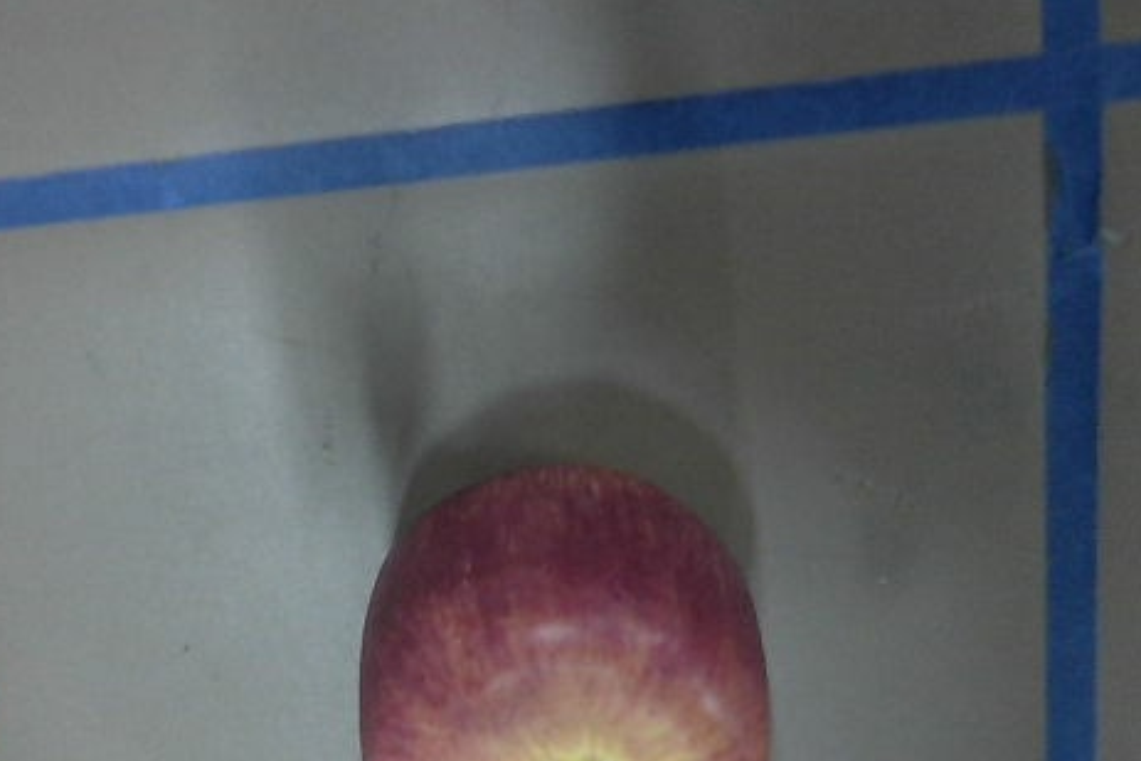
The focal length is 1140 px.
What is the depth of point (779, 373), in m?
0.22
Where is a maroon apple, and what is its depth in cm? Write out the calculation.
Position in the image: (565, 705)
Edges: (361, 701), (767, 701)
Apparent size = 767 − 361 = 406 px
True size ≈ 6.6 cm
Distance from the camera = focal length × true size / apparent size = 1140 × 6.6 / 406 = 18.5 cm
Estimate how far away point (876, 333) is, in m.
0.22
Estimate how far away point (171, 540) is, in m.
0.24
